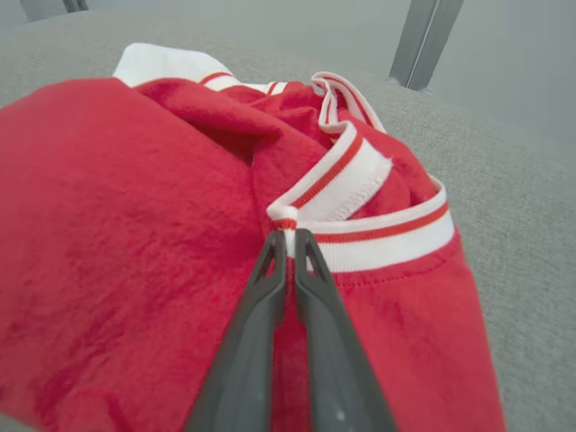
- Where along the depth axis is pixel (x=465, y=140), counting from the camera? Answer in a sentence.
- From where the picture was taken, pixel (x=465, y=140) is about 21.1 centimetres away.
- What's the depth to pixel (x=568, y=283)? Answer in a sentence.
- In camera coordinates, pixel (x=568, y=283) has a depth of 13.5 centimetres.
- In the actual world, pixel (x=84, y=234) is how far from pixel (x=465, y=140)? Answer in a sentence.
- Pixel (x=84, y=234) and pixel (x=465, y=140) are 23.3 centimetres apart.
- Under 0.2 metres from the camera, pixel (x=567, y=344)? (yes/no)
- yes
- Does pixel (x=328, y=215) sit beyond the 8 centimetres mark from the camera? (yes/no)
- yes
